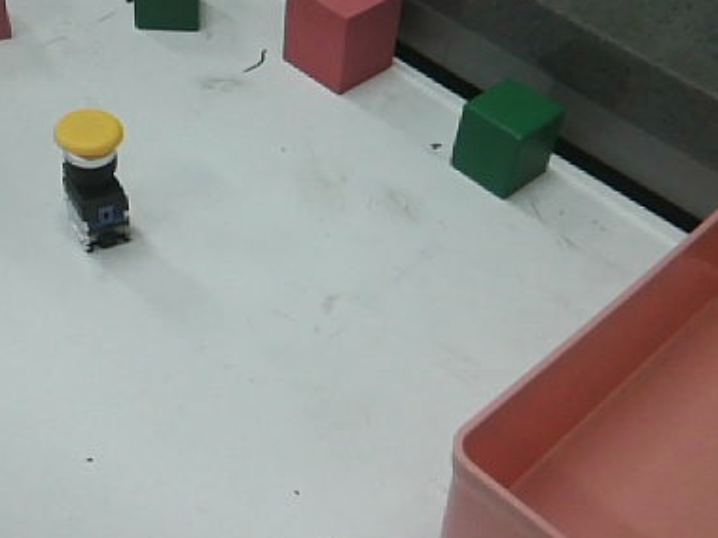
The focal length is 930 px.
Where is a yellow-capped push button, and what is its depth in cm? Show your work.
Position in the image: (86, 131)
Edges: (55, 133), (122, 133)
Apparent span = 122 − 55 = 67 px
Actual span ≈ 3.6 cm
Distance from the camera = focal length × actual span / apparent span = 930 × 3.6 / 67 = 50.0 cm
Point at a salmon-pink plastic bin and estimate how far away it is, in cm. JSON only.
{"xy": [675, 508], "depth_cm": 47.7}
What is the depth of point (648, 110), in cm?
58.4
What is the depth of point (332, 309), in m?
0.555
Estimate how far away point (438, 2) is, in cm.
65.9
